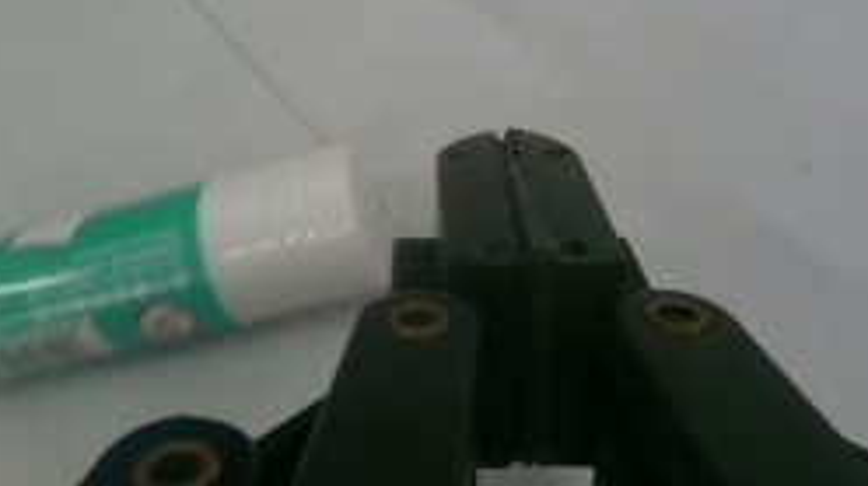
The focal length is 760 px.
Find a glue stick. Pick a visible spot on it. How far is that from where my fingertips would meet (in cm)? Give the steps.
Where the fingertips would meet: pixel (492, 197), depth: about 11.2 cm
Glue stick: pixel (257, 246), depth: about 12.2 cm
Forward = object depth - fingertip depth = 12.2 - 11.2 = 1.0 cm
Right of the fingertips: about -3.7 cm
Down from the fingertips: about 0.9 cm
Straight-line distance = sqrt(forward^2 + right^2 + down^2) = sqrt(1.0^2 + (-3.7)^2 + 0.9^2) = 3.9 cm
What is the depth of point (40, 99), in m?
0.173
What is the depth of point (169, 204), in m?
0.126
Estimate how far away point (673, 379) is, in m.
0.062
